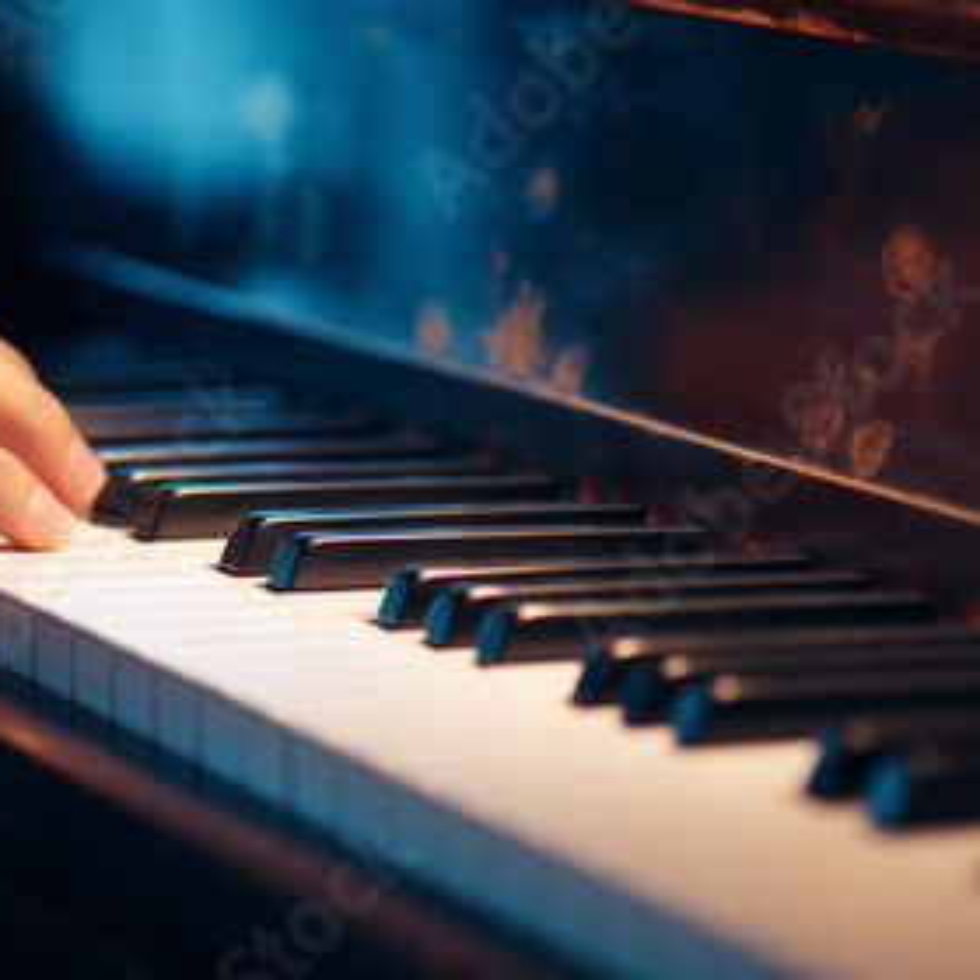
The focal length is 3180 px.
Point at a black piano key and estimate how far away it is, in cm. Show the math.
Location: (680, 617)
Edges: (477, 638), (936, 607)
Apparent span = √((936 - 477)² + (638 - 607)²) = 460 px
Real span ≈ 7.5 cm
Depth = focal length · real span / apparent span = 3180 · 7.5 / 460 = 51.8 cm
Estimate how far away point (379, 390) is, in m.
0.703
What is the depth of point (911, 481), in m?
0.561
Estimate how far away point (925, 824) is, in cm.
44.2
